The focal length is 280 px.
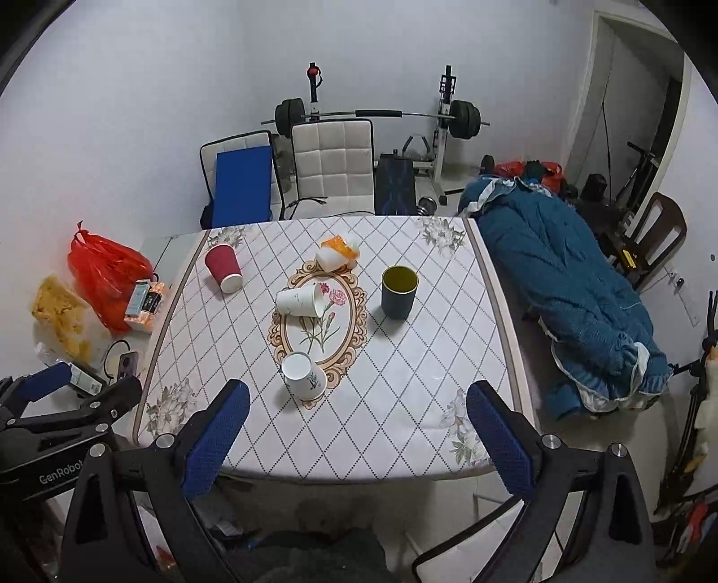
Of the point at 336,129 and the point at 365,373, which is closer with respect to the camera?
the point at 365,373

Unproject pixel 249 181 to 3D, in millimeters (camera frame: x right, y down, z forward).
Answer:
(-518, -600, 1181)

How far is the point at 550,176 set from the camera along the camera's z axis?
183.1 cm

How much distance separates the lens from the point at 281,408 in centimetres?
50.0

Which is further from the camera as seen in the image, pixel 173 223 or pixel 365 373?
pixel 173 223

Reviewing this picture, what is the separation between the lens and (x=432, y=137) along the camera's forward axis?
6.809ft

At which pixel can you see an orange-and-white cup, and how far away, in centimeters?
(338, 254), 64.8 centimeters

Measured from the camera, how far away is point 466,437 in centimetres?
45.1

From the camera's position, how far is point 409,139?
6.793ft

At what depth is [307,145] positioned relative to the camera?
1204 millimetres

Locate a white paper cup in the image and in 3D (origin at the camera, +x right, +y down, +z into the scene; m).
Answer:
(306,376), at (-0.083, 0.121, 0.449)

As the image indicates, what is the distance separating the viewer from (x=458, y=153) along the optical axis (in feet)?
7.295

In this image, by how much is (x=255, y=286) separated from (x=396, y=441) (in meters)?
0.497

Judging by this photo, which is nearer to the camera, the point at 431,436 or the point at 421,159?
the point at 431,436

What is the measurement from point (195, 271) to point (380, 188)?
1536 millimetres

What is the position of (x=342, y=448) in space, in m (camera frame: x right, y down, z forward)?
(-0.024, 0.259, 0.454)

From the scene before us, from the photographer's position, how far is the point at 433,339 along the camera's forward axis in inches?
22.71

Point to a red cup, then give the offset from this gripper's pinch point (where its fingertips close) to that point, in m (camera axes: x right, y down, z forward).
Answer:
(223, 267), offset (-0.332, -0.129, 0.504)

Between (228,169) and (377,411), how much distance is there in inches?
51.02

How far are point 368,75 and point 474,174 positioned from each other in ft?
4.647
